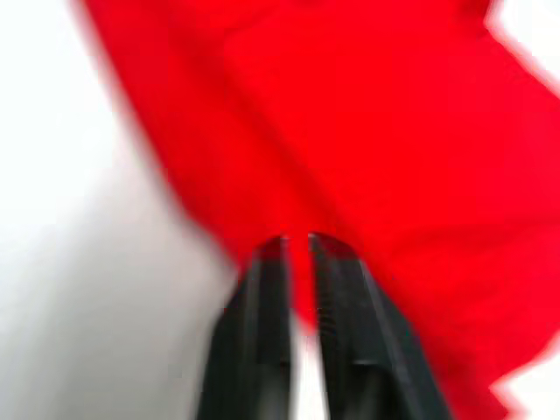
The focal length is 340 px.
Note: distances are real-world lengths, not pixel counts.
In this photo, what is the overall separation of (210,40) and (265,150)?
0.073 meters

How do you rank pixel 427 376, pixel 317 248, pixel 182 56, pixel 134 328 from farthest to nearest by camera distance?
pixel 182 56, pixel 134 328, pixel 317 248, pixel 427 376

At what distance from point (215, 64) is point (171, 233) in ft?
0.314

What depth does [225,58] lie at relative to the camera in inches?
7.33

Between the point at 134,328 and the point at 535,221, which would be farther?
the point at 535,221

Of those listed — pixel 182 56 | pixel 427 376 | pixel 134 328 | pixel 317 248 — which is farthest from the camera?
pixel 182 56

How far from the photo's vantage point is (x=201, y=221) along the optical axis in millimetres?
145

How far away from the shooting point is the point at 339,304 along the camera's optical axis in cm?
6.5

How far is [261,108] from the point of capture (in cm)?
18.1

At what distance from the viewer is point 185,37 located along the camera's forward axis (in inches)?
7.36

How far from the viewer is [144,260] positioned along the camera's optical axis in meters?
0.141

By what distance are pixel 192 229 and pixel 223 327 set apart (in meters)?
0.089

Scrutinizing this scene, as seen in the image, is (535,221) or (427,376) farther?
(535,221)

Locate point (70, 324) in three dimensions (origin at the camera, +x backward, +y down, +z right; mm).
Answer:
(-126, 44, -78)

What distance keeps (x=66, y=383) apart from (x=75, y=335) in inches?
0.63

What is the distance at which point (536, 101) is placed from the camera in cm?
23.3

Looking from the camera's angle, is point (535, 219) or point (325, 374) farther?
point (535, 219)

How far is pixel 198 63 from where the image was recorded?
0.180 meters

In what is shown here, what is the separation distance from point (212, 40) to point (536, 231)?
20.9cm

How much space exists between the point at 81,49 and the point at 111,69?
0.027m

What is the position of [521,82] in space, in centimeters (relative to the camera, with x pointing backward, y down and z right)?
(-23.8, -8.8, 17.1)

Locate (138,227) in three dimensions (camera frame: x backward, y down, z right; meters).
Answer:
(-0.147, 0.009, -0.061)

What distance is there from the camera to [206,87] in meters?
0.176
